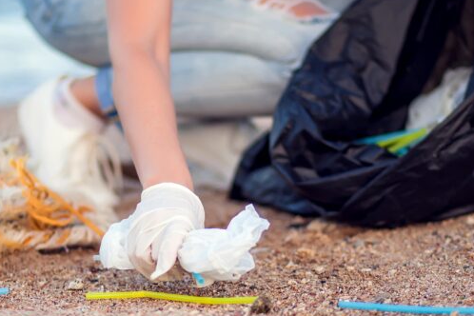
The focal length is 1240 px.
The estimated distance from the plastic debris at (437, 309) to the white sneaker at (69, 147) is 0.55 m.
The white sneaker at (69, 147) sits 1.47 m from the camera.
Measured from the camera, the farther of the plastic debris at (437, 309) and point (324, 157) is point (324, 157).
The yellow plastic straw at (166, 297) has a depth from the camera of 1.16 m.
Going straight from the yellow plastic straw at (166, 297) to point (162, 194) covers 0.10 m.
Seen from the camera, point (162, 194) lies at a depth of 1.13 m.
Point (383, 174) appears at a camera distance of 1.28 m.
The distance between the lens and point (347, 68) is 1.42 m.
